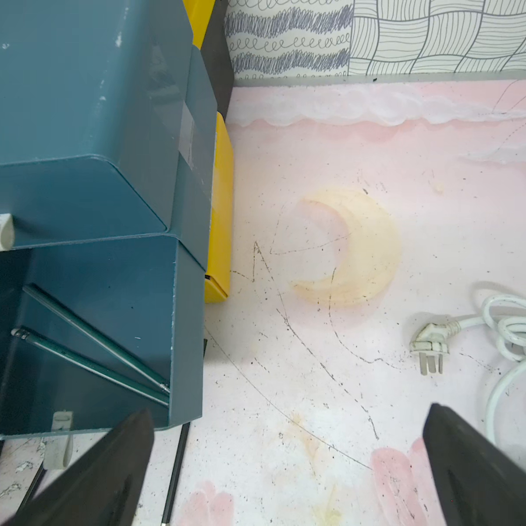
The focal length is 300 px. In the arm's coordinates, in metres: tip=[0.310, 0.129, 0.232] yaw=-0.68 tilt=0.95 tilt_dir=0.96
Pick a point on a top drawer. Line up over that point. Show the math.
Top drawer: pixel (27, 104)
Where the gripper would land: (307, 424)
Offset right in the image ≈ -0.141 m
Offset up in the image ≈ 0.142 m
Image right, in the arm's axes = (cos(yaw), sin(yaw)) = (cos(-0.68), sin(-0.68)) = (0.778, -0.629)
Image up, in the arm's axes = (-sin(yaw), cos(yaw)) = (0.629, 0.778)
Move = offset right · image right + offset up · image up = -0.141 · (0.778, -0.629) + 0.142 · (0.629, 0.778) = (-0.020, 0.199) m
Target = tip + move = (0.310, 0.129) + (-0.020, 0.199) = (0.290, 0.328) m
Length of the move = √((-0.020)² + 0.199²) = 0.200 m
Lined up already (within 0.02 m)? 0.200 ≥ 0.02, so no
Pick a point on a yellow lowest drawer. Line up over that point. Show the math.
Yellow lowest drawer: pixel (217, 276)
Where the gripper would land: (307, 424)
Offset right in the image ≈ -0.087 m
Offset up in the image ≈ 0.124 m
Image right, in the arm's axes = (cos(yaw), sin(yaw)) = (cos(-0.68), sin(-0.68)) = (0.778, -0.629)
Image up, in the arm's axes = (-sin(yaw), cos(yaw)) = (0.629, 0.778)
Move = offset right · image right + offset up · image up = -0.087 · (0.778, -0.629) + 0.124 · (0.629, 0.778) = (0.010, 0.151) m
Target = tip + move = (0.310, 0.129) + (0.010, 0.151) = (0.320, 0.280) m
Length of the move = √(0.010² + 0.151²) = 0.151 m
Lined up already (within 0.02 m)? 0.151 ≥ 0.02, so no
